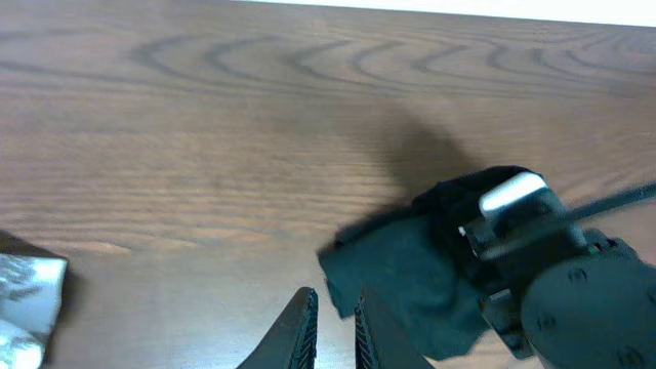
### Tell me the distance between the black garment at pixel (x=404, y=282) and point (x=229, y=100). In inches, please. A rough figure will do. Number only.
13

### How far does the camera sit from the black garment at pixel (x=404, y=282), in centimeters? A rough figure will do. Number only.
40

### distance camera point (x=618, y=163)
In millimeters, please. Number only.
555

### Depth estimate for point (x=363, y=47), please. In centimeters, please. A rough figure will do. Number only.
51

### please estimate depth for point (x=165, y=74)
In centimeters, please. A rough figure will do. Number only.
43

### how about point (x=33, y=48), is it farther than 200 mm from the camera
Yes.

